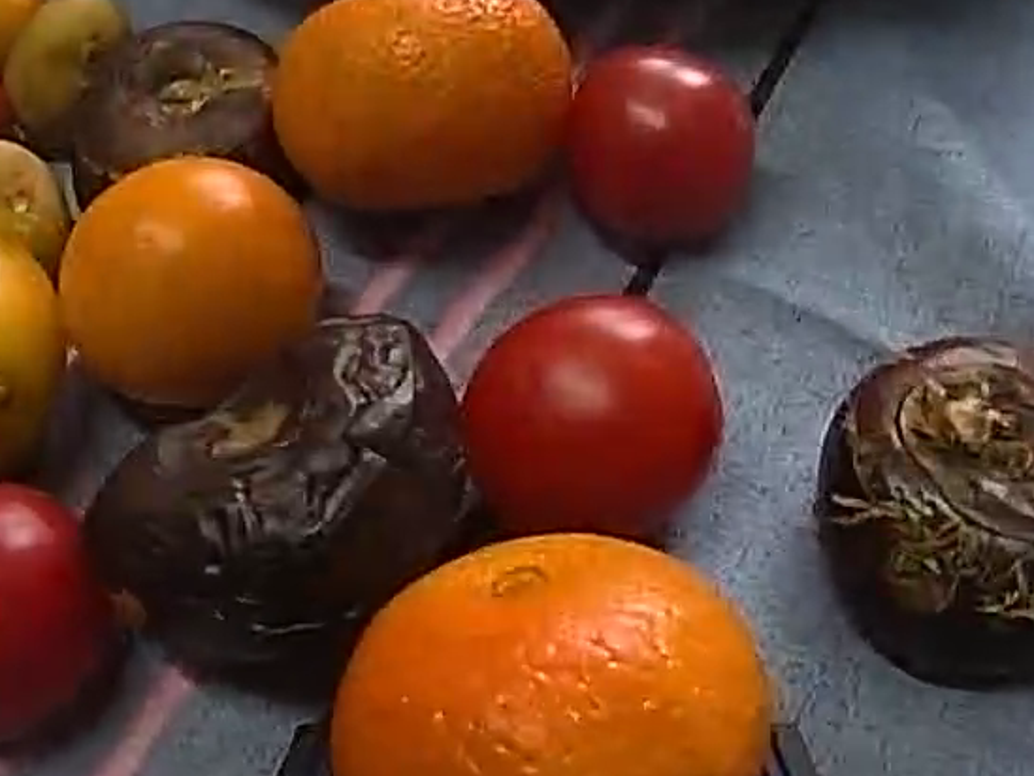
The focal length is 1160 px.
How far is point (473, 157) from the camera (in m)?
0.16
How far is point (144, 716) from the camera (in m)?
0.13
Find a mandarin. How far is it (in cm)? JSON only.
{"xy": [549, 724], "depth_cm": 9.8}
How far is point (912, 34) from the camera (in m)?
0.20
